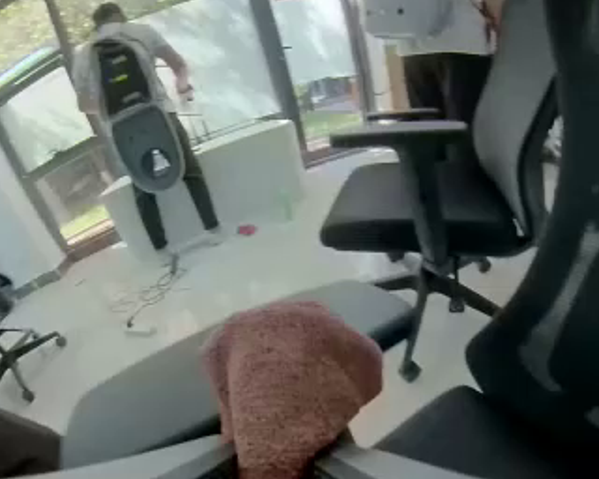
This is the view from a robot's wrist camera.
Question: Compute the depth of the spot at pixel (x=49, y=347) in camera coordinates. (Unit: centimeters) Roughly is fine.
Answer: 123

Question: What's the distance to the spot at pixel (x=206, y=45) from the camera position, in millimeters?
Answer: 2244

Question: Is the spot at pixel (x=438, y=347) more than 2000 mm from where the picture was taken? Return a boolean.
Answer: false

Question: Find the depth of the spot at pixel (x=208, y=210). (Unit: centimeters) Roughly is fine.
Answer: 185

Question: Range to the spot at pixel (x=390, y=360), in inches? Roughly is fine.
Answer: 33

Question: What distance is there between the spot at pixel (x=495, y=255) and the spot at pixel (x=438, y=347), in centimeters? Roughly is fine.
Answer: 40

